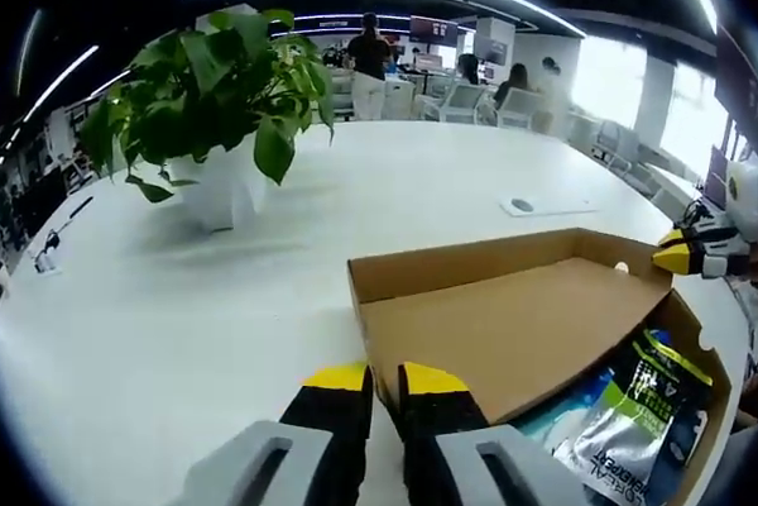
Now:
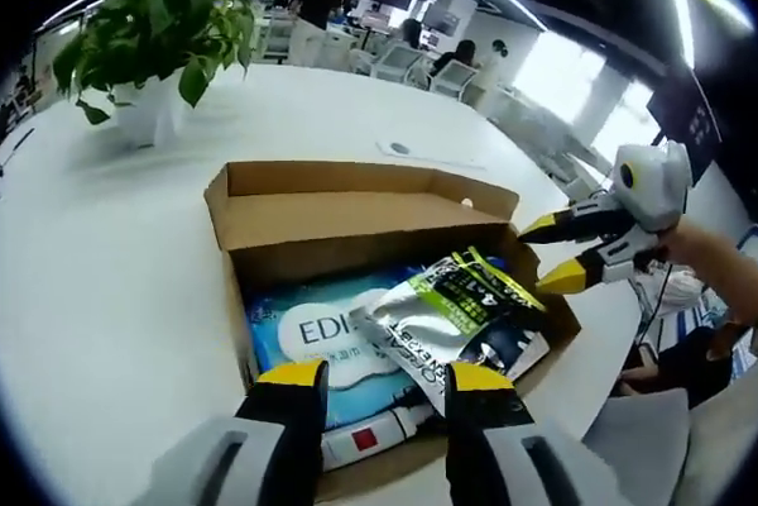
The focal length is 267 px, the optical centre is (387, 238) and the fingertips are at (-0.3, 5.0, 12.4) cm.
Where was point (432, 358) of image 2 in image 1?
[631, 476]
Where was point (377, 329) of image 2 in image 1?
[582, 464]
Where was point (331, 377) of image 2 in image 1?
out of view
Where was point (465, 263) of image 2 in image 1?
[644, 352]
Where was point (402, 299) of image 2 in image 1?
[600, 419]
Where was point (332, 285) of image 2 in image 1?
[528, 422]
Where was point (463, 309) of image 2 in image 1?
[652, 410]
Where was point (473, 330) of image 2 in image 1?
[662, 431]
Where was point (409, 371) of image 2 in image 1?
[614, 498]
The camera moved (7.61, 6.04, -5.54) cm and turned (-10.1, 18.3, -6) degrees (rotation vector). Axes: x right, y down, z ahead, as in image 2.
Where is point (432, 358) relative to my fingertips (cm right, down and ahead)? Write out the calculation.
Match in image 1: (631, 476)
Lens distortion: too large to triangulate
Depth by eye: about 17.5 cm
Right of the camera: about 3.2 cm
Down from the camera: about 8.5 cm
Offset = (right, down, depth) - fingertips = (3.2, 8.5, 17.5) - (-0.3, 5.0, 12.4) = (3.5, 3.5, 5.1) cm
Is that point where the fingertips would close? no
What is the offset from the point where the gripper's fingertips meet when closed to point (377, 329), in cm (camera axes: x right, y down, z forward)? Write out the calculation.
Match in image 1: (582, 464)
Lens distortion: too large to triangulate
Depth by eye: about 19.3 cm
Right of the camera: about -0.8 cm
Down from the camera: about 6.8 cm
Offset = (right, down, depth) - fingertips = (-0.8, 6.8, 19.3) - (-0.3, 5.0, 12.4) = (-0.5, 1.8, 6.9) cm
Is that point where the fingertips would close? no
